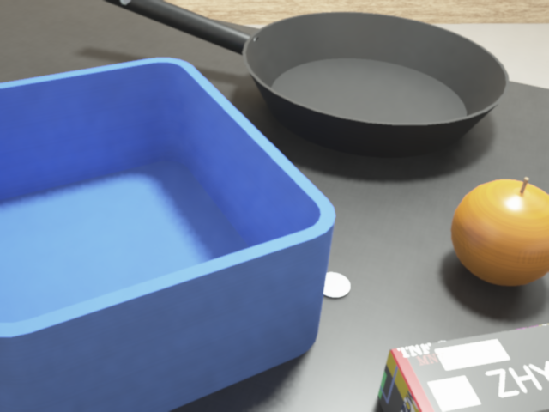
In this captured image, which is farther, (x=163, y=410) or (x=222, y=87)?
(x=222, y=87)

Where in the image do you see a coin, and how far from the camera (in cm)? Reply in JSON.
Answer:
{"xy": [336, 286], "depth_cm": 38.8}

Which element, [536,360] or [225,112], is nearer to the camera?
[536,360]

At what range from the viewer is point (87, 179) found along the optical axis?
1.513 feet

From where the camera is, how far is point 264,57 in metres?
0.60

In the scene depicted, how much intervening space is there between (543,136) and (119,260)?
391 millimetres

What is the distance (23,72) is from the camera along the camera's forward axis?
0.60 m

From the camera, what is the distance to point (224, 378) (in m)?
0.32

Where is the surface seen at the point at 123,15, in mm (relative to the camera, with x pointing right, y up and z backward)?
(-178, 225, -732)

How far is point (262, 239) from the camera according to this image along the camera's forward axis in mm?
388

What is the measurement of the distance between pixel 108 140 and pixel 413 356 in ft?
0.89

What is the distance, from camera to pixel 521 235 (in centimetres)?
36.0

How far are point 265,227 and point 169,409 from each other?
0.399 feet

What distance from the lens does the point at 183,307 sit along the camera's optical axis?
0.27 m

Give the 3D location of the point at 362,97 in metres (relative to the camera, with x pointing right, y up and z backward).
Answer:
(0.084, 0.104, -0.591)

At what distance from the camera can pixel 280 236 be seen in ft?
1.19

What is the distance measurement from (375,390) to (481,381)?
0.06 meters

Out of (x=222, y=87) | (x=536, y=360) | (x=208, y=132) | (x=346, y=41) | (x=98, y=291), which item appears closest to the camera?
(x=536, y=360)
